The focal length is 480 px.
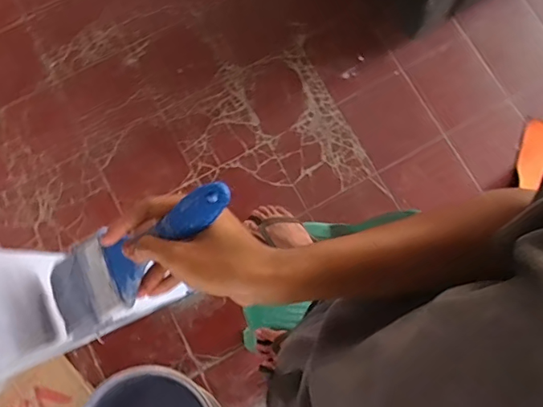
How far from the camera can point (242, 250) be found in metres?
0.375

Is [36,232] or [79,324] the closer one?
[79,324]

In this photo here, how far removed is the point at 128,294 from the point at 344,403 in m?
0.203

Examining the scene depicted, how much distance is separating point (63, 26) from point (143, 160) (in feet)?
2.433

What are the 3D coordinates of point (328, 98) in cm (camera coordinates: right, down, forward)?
(24.6, -46.9, 210.6)

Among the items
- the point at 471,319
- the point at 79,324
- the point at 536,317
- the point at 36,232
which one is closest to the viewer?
the point at 536,317

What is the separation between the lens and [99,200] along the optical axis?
199.9 cm

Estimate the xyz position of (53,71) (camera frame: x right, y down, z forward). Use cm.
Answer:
(-96.3, -58.6, 204.0)

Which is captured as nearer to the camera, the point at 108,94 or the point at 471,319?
the point at 471,319

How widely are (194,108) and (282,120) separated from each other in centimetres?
37.9

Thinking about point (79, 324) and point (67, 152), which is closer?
point (79, 324)

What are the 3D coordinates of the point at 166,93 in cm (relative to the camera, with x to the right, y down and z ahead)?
(-46.3, -48.6, 206.5)

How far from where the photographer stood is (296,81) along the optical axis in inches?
83.64

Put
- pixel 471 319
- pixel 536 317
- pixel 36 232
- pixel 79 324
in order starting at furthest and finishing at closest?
1. pixel 36 232
2. pixel 79 324
3. pixel 471 319
4. pixel 536 317

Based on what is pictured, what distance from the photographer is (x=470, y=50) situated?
2.050 meters

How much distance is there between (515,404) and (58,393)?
200.5 cm

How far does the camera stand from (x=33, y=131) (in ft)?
6.530

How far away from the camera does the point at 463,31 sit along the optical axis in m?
2.034

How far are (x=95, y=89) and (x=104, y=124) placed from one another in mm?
168

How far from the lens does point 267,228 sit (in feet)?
4.580

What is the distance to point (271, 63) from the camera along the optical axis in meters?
2.102

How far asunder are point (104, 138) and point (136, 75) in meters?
0.313

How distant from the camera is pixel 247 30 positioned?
221.1 centimetres
